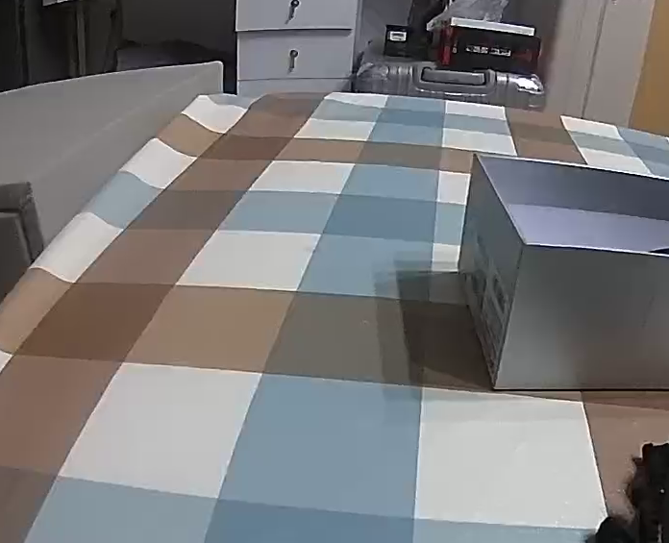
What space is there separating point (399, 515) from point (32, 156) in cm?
34.5

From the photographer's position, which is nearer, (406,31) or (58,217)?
(58,217)

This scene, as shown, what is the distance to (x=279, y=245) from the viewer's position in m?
0.330

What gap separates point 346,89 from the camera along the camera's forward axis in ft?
5.549

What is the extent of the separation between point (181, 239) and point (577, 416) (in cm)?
23.8

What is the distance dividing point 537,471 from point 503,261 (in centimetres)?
7.8

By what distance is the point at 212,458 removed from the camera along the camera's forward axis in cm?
19.2

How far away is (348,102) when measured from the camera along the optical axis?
2.055 feet

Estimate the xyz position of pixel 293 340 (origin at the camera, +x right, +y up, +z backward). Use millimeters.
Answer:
(-17, -29, -250)

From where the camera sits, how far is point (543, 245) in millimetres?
190

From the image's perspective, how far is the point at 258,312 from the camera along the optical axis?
271 millimetres

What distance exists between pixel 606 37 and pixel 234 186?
4.875 feet

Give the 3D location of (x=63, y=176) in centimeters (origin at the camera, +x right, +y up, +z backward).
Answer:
(-17.6, 6.9, -35.4)

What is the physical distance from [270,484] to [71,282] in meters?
0.187

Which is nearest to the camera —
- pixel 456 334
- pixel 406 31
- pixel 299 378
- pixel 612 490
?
pixel 612 490

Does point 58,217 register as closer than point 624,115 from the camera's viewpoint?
Yes

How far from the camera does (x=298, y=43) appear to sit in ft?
5.348

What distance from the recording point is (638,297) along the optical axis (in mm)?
196

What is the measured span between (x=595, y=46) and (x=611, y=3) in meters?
0.144

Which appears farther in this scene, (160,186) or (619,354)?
(160,186)

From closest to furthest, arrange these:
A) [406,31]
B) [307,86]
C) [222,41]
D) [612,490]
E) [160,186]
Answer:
[612,490]
[160,186]
[406,31]
[307,86]
[222,41]

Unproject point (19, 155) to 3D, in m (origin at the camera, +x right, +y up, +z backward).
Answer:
(-0.226, 0.094, -0.376)

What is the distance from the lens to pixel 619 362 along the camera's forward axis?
21.1 cm
